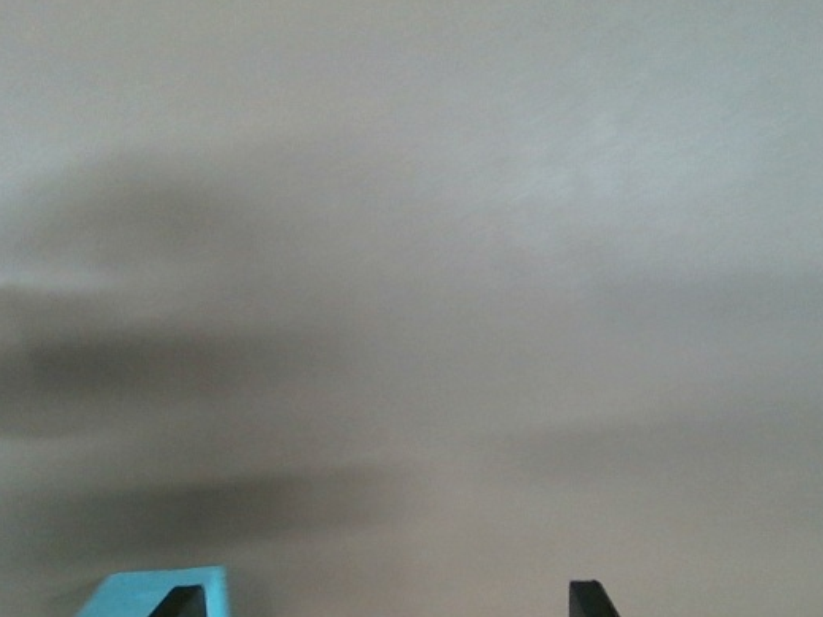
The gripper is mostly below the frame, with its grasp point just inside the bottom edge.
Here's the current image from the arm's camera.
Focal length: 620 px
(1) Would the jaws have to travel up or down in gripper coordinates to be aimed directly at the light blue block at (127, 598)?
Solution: down
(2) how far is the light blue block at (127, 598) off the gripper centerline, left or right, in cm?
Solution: left: 14.5cm
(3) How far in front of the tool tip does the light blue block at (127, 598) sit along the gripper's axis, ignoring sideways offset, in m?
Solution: approximately 0.144m
